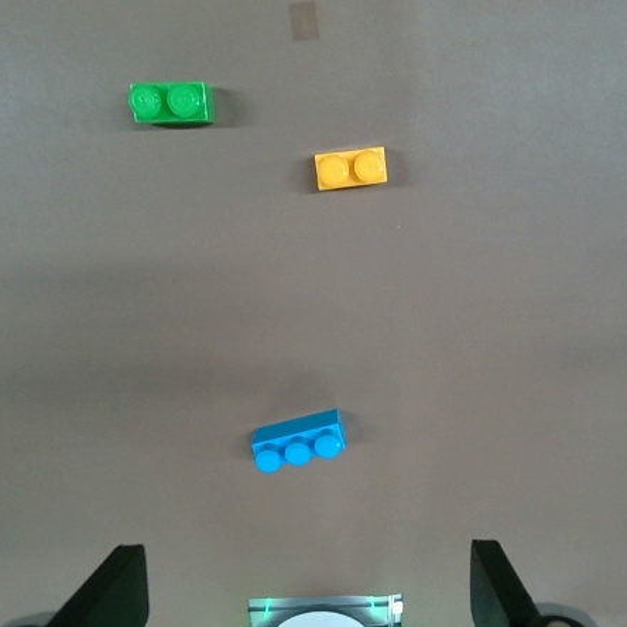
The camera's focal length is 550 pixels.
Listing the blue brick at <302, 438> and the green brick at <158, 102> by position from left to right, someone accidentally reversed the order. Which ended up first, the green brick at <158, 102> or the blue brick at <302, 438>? the blue brick
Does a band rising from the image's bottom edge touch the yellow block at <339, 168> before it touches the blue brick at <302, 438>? no
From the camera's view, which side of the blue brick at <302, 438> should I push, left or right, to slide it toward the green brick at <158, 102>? right
